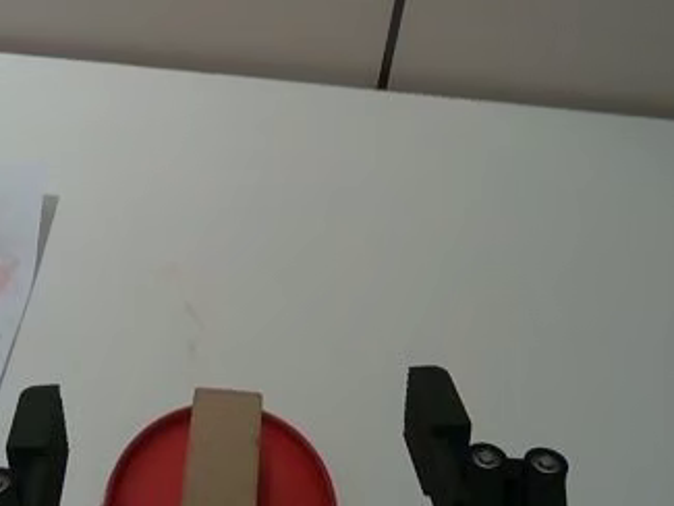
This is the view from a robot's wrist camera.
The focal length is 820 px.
From the lens, the point at (169,256) is about thirty centimetres away.
From the point at (403,129) to the point at (465,237) it is six centimetres.
When the point at (465,237) and the point at (283,451) are compared by distance to the camera, the closer is the point at (283,451).
